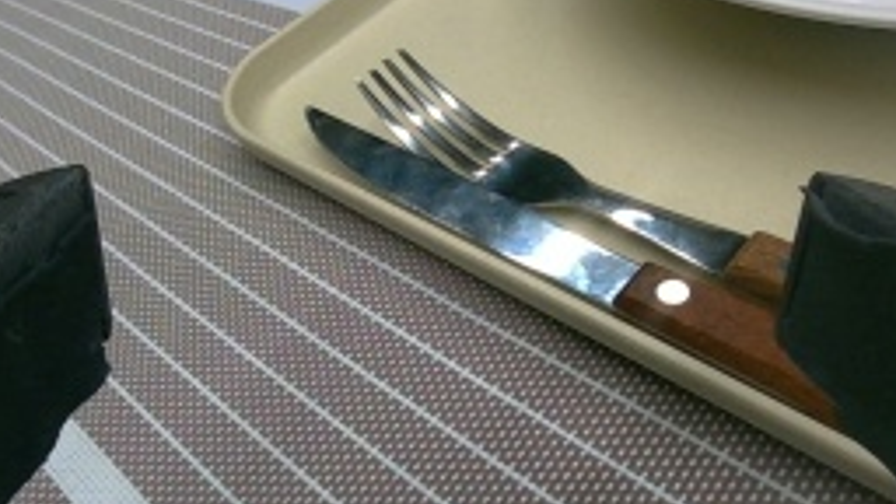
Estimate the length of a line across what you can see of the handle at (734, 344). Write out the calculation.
Actual size ≈ 1.5 cm
Edges: (721, 370), (757, 302)
Size in the image = √((757 − 721)² + (370 − 302)²) = 77 px
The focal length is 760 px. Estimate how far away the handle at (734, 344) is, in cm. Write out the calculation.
Distance = focal length × actual size ÷ size in the image = 760 × 1.5 ÷ 77 = 14.8 cm
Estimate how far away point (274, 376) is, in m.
0.172
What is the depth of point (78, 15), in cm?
33.3
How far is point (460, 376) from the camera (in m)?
0.162
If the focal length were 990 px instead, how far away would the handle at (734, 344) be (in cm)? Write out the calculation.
Distance = focal length × actual size ÷ size in the image = 990 × 1.5 ÷ 77 = 19.3 cm
